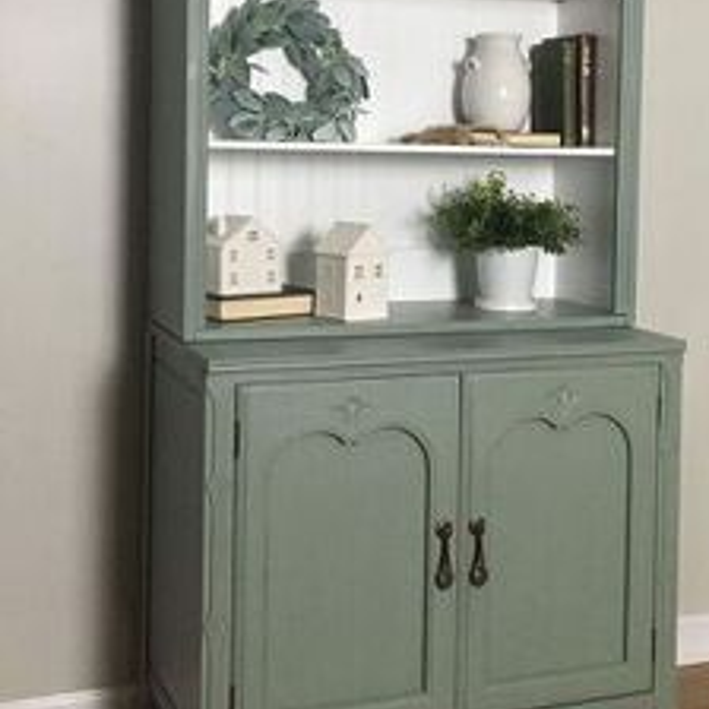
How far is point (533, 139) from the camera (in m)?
2.59
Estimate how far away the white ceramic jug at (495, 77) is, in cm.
265.4
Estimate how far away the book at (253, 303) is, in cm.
235.7
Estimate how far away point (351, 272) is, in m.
2.43
